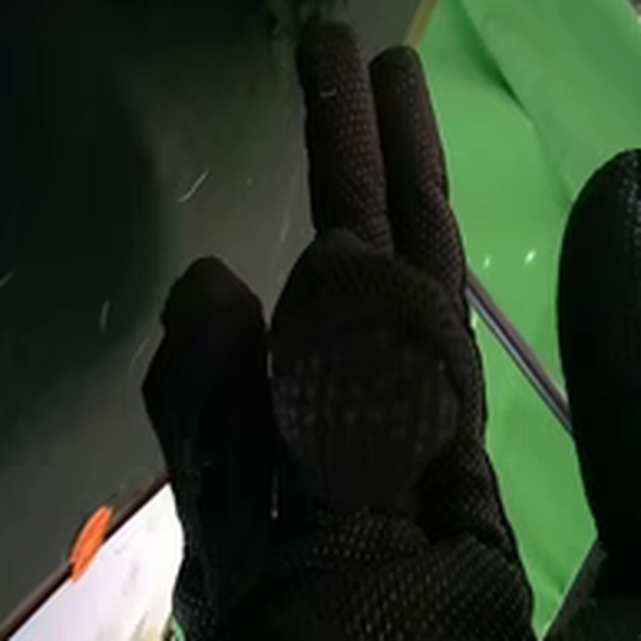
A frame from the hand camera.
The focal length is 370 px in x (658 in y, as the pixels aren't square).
The point at (117,90) and the point at (560,77): which of them is farther from the lens?
=> The point at (560,77)
Straight-line distance, the point at (556,94) to the point at (117,90), in cm?
=> 140.2cm
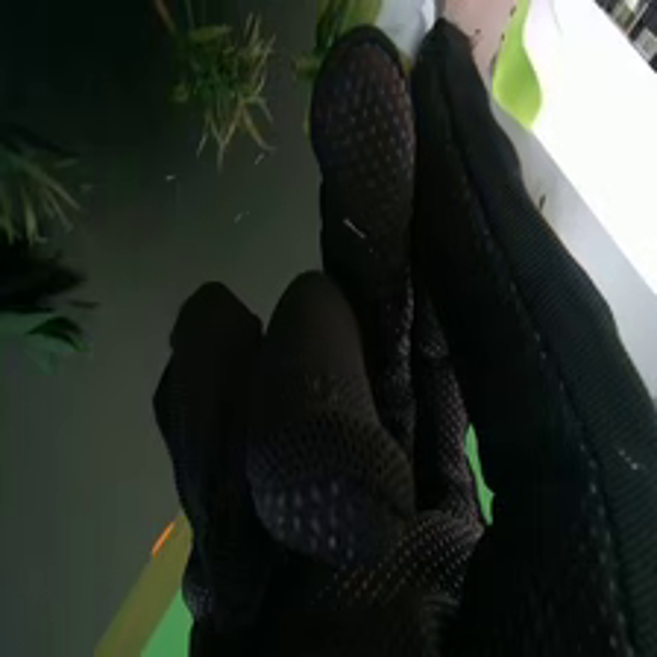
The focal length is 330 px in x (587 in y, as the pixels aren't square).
The point at (148,605) and the point at (558,51): which of them is farther from the lens?
=> The point at (558,51)
Straight-line distance, the point at (626,165) to the point at (640,139), in cm?
=> 12.1cm
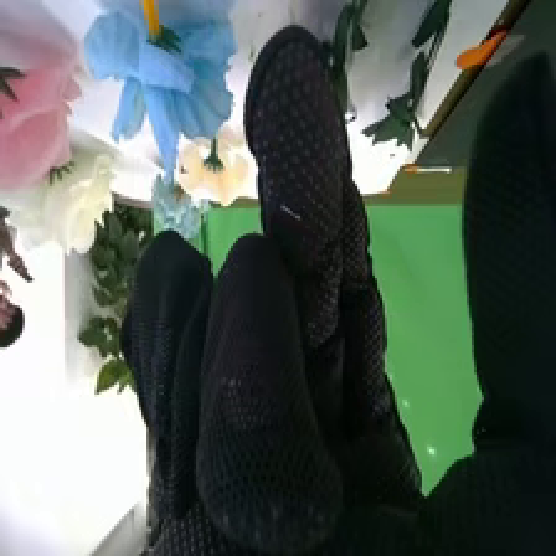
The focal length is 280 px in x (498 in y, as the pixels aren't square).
The point at (142,212) and the point at (21,160): which of them is farther from the lens?
=> The point at (142,212)
Straight-line distance, the point at (142,212) to the point at (73,281), in cm?
=> 66.0cm
